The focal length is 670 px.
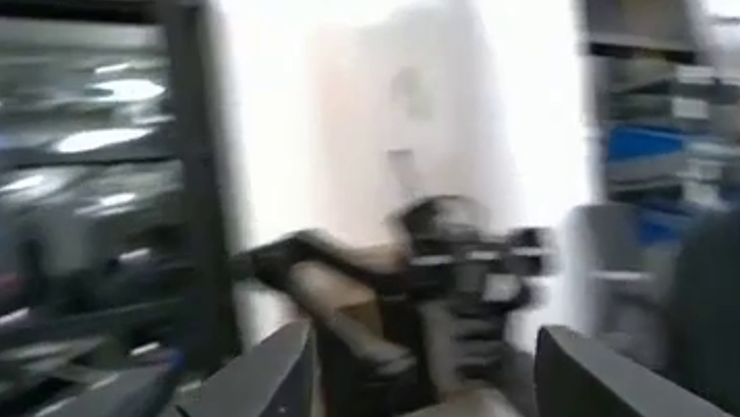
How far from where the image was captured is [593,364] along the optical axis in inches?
3.50

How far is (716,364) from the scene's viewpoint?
2.788 feet

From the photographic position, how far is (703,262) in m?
0.885

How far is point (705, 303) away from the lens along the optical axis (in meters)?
0.868

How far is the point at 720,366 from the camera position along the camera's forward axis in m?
0.846

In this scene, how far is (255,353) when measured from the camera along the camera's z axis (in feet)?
0.298

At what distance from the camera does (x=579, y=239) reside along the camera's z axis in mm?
2709

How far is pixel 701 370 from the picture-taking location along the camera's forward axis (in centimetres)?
86.2
